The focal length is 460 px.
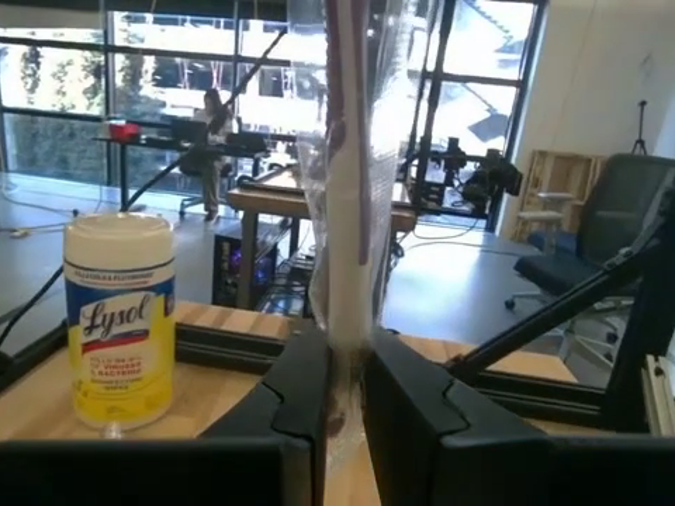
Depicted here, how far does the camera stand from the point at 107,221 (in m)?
0.441

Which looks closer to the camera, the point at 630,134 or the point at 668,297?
the point at 668,297

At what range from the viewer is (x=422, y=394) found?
0.231ft

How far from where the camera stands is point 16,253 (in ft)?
10.425

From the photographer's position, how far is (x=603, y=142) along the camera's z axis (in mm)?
4167

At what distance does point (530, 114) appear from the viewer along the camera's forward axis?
13.916ft

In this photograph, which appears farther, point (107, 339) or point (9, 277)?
point (9, 277)

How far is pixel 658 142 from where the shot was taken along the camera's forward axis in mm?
4073

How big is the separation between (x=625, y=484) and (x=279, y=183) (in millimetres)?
2167

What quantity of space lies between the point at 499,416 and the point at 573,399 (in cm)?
62.9

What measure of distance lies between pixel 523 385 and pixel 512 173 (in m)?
1.378

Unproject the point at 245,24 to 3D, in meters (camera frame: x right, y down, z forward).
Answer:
(-0.880, -2.170, 4.271)

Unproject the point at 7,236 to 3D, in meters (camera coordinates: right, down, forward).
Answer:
(-2.678, -0.131, 3.480)

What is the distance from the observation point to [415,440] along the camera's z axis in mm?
66

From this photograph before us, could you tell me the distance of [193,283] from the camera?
2.891 metres

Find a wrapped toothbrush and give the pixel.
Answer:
(346, 211)

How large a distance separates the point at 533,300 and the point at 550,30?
95.66 inches

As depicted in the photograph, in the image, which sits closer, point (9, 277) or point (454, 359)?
point (454, 359)
